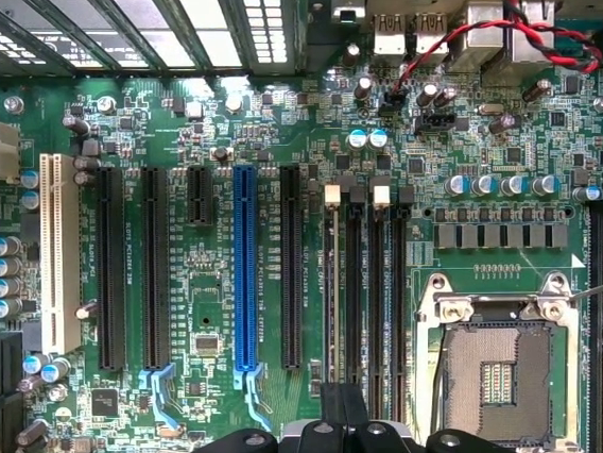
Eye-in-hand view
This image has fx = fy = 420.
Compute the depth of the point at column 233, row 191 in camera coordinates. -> Approximately 0.186 meters
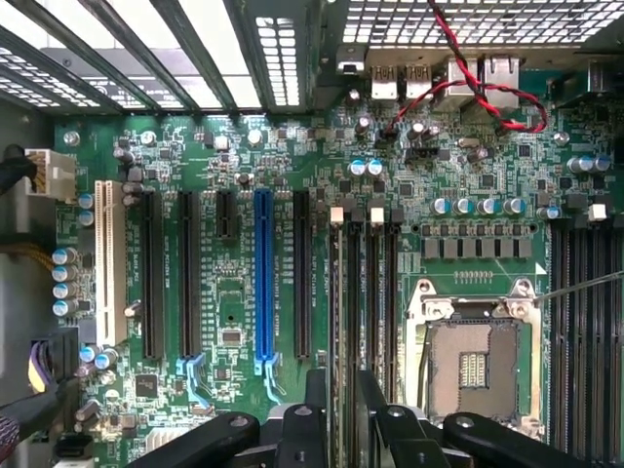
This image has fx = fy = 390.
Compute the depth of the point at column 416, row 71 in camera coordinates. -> Approximately 0.195 meters
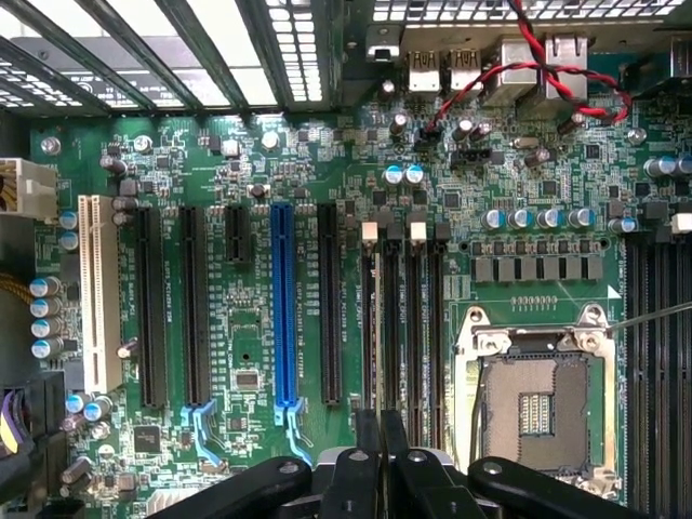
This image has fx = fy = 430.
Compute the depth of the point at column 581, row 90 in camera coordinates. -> Approximately 0.168 meters
